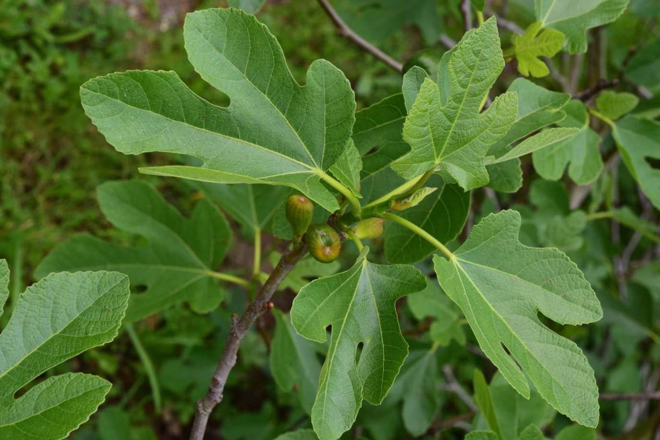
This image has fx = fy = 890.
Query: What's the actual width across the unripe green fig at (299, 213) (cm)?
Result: 1.6 centimeters
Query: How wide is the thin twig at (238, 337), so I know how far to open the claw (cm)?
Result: 0.8 centimeters
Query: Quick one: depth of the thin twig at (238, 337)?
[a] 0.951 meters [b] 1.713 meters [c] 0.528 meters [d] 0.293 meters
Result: c
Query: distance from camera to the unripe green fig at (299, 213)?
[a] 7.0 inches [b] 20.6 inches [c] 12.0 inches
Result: b
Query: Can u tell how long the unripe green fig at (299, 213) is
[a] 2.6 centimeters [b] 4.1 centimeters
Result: a
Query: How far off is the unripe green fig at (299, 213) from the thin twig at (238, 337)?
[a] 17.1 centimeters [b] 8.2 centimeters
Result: b
